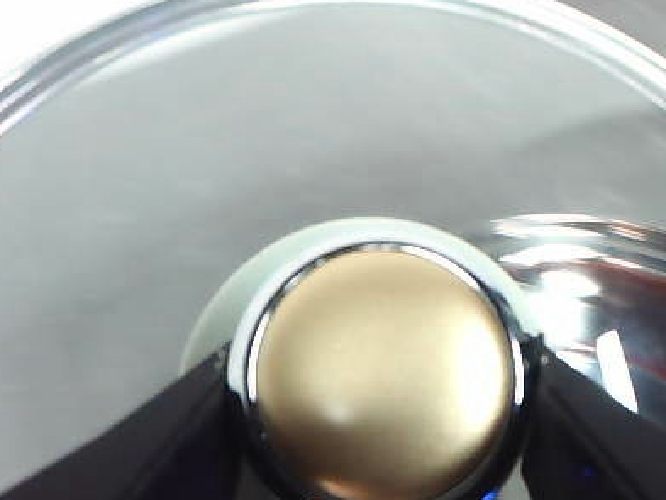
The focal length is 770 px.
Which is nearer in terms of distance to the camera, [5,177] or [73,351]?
[73,351]

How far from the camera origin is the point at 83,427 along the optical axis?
513 mm

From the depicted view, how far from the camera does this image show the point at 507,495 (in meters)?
0.122

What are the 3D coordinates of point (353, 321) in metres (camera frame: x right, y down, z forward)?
(0.003, 0.010, 0.107)

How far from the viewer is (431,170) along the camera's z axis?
0.601 metres

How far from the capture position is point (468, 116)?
2.071 ft

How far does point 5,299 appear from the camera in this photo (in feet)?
1.951

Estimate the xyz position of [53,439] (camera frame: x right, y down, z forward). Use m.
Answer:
(-0.177, 0.120, 0.512)

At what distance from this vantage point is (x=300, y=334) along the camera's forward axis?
4.25 inches

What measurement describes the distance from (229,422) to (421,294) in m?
0.034

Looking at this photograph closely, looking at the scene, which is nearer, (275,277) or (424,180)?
(275,277)

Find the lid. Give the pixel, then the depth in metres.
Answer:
[133,290], 0.579 metres

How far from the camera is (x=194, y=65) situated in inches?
29.12

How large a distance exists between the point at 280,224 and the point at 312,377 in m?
0.492

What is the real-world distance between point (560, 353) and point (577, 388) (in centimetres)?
23.2

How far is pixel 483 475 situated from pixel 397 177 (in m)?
0.511

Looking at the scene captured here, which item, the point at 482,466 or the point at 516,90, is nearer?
the point at 482,466

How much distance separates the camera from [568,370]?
114mm
